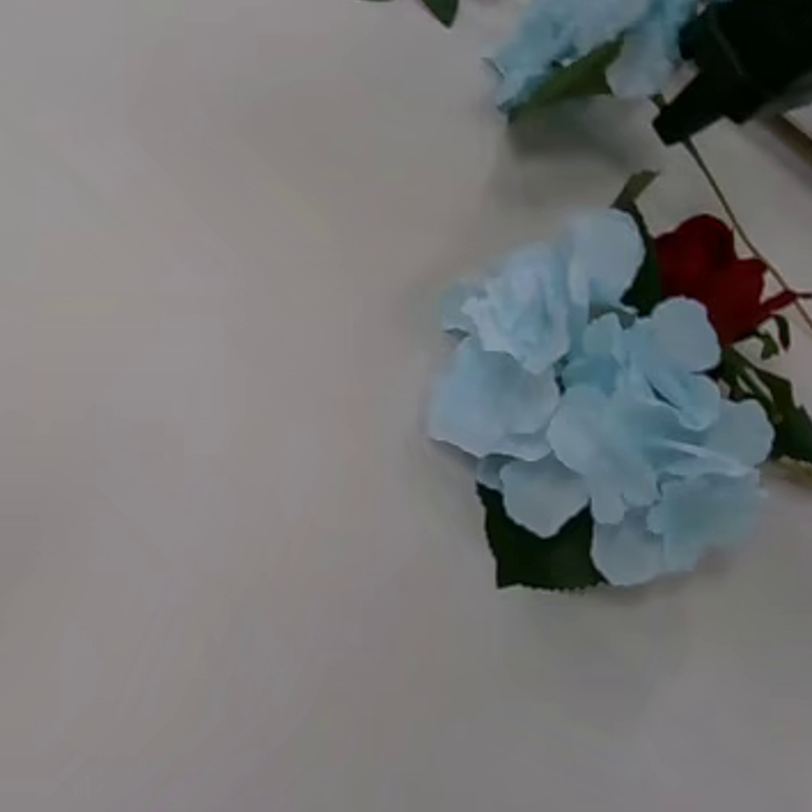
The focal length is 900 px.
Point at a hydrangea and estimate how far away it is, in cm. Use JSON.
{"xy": [551, 391], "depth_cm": 37.1}
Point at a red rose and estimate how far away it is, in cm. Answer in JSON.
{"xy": [705, 258], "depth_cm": 44.8}
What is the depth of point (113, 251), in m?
0.39
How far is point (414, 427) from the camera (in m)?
0.40
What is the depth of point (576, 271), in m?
0.38
